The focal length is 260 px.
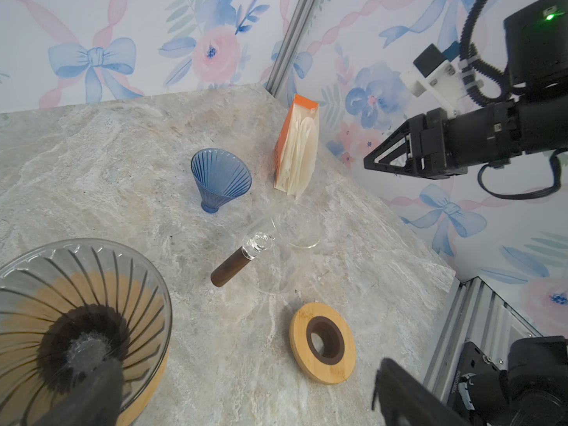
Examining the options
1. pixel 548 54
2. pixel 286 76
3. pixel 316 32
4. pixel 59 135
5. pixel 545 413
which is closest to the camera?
pixel 548 54

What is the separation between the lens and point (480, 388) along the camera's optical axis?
43.0 cm

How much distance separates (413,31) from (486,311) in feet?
1.912

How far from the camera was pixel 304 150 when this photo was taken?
517 millimetres

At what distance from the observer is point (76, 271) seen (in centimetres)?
16.9

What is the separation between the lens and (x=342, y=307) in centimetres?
44.8

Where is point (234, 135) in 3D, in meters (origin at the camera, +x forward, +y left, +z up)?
(0.594, 0.117, 0.164)

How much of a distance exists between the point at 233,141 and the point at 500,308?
0.688m

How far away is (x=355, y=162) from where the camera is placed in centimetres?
77.7

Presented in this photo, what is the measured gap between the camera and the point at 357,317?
0.450 metres

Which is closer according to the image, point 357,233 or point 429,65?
point 429,65

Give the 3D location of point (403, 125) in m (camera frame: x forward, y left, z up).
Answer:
(0.345, -0.143, 0.099)

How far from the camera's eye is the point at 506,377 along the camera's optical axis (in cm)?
40.7

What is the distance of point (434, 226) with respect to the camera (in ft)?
2.320

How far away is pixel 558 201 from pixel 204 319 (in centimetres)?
67.5

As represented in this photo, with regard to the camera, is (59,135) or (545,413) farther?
(59,135)

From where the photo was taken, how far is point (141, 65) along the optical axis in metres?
0.496

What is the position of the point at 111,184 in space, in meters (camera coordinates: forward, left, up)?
(0.380, 0.271, 0.042)

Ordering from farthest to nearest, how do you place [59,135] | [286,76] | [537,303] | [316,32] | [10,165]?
[286,76]
[316,32]
[537,303]
[59,135]
[10,165]

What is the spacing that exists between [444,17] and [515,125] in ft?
1.331

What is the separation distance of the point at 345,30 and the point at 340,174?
0.330 m

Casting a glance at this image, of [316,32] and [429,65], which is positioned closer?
[429,65]

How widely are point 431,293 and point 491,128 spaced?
36.9cm
